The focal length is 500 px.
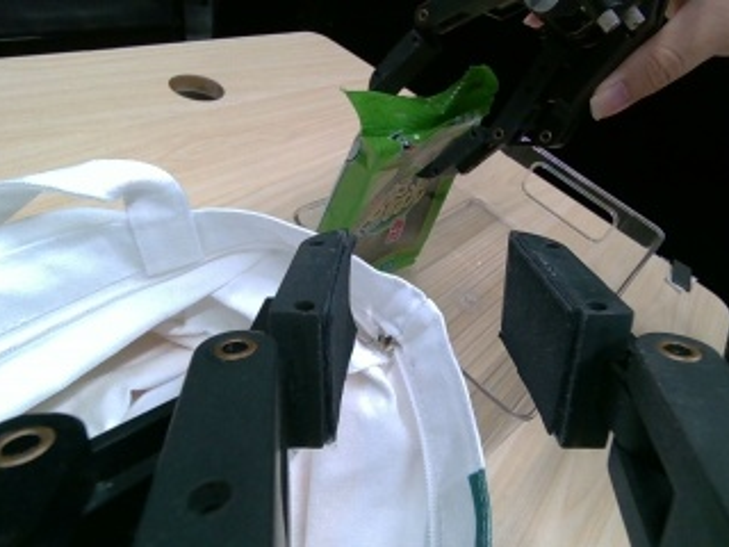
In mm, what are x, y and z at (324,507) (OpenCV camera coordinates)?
(-16, 97, 206)

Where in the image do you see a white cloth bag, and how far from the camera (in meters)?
[85,297], 0.201 meters

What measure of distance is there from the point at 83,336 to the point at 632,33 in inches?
9.81

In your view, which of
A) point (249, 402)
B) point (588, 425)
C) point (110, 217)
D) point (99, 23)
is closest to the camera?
point (249, 402)

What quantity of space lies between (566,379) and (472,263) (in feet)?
1.090

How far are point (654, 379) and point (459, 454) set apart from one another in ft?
0.412

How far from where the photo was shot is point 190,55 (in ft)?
1.690

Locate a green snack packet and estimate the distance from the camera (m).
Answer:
(392, 194), 0.271 m

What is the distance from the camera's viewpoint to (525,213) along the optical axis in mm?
484

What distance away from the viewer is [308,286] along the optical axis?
87 mm

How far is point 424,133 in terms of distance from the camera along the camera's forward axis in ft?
0.801

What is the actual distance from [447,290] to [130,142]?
0.882ft

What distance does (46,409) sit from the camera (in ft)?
0.728

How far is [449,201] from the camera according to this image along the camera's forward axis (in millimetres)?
463

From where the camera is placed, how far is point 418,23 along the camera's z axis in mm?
240

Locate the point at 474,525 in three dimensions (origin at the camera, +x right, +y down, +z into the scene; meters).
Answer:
(0.037, 0.084, 0.162)

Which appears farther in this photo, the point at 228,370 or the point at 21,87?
the point at 21,87

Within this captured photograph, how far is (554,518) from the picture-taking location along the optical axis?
0.876 ft

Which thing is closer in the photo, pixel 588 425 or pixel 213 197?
pixel 588 425
